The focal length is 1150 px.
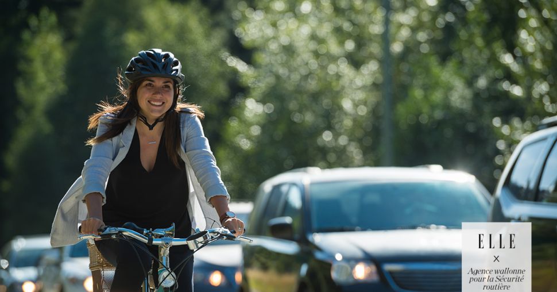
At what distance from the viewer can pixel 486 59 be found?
64.3ft

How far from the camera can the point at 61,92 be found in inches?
2121

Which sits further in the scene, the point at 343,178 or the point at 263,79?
the point at 263,79

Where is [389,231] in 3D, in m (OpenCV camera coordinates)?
(0.91, 0.71, 9.42)

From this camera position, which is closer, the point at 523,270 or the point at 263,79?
the point at 523,270

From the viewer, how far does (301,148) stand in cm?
3347

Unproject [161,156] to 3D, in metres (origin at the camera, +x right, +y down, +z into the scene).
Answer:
(-0.58, 0.05, 5.68)

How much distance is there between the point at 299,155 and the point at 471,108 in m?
6.42

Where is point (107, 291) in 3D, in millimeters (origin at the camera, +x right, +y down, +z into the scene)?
(-813, 690, 5457)

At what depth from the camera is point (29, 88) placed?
189 ft

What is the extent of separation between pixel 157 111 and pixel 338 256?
3.58 meters

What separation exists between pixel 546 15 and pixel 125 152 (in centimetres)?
869

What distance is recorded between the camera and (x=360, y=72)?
35844mm

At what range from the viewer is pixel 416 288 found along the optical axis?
8.47m

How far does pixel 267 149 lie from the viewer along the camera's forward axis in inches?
1332

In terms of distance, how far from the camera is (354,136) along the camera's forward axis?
34844mm

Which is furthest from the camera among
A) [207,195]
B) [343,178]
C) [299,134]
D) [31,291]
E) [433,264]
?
[299,134]

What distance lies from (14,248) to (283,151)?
13.6 m

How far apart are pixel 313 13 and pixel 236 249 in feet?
82.8

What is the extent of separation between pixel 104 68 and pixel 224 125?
10.8 meters

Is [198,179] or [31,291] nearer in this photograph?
[198,179]

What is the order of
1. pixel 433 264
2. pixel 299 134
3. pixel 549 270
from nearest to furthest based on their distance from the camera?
1. pixel 549 270
2. pixel 433 264
3. pixel 299 134

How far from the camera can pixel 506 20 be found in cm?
1551
